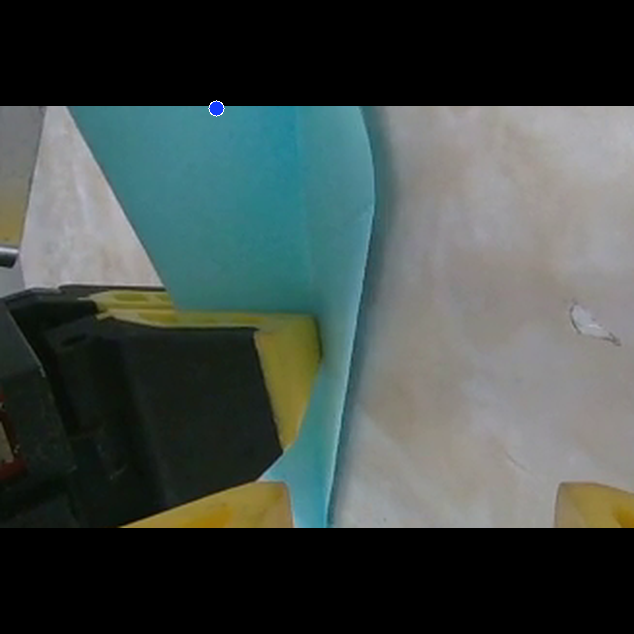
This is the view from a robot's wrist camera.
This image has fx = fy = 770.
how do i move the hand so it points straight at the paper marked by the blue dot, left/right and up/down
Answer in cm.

left: 5.2 cm, up: 1.6 cm

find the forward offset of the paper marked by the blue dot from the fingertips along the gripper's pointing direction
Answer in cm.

12.1 cm

